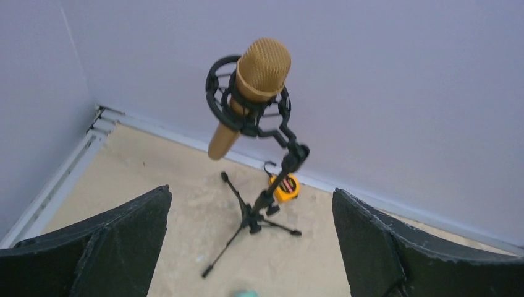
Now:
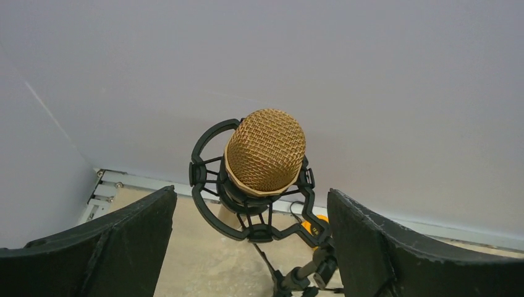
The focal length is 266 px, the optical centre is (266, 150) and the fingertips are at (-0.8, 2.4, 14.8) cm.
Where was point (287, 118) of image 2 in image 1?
[281, 46]
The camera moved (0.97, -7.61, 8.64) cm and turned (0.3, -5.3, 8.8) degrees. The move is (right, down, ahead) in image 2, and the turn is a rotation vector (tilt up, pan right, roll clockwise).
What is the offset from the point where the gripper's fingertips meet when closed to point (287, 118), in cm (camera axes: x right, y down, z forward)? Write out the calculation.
Match in image 1: (281, 46)
Lens distortion: small
Corrected for the turn = (281, 46) rotated by (-0.3, 5.3, -8.8) degrees = (290, 44)
Disparity in y = 44 − 118 = -74 px
Pixels from centre = 44 − 150 = -106 px
Depth = (focal length × move down − pixels from centre × move ahead) ÷ disparity = (266 × (-7.61) − (-106) × 8.64) ÷ (-74) = (-2024.26 − (-915.84)) ÷ (-74) = -1108.42 ÷ (-74) = 15.0 cm
Right of the camera = (x − centre x) × depth ÷ focal length = (287 − 266) × 15.0 ÷ 266 = 1.2 cm
Down from the camera = (y − centre y) × depth ÷ focal length = (118 − 150) × 15.0 ÷ 266 = -1.8 cm
Offset = (right, down, depth) − fingertips = (1.2, -1.8, 15.0) − (-0.8, 2.4, 14.8) = (2.0, -4.2, 0.2) cm
Between the fingers? no
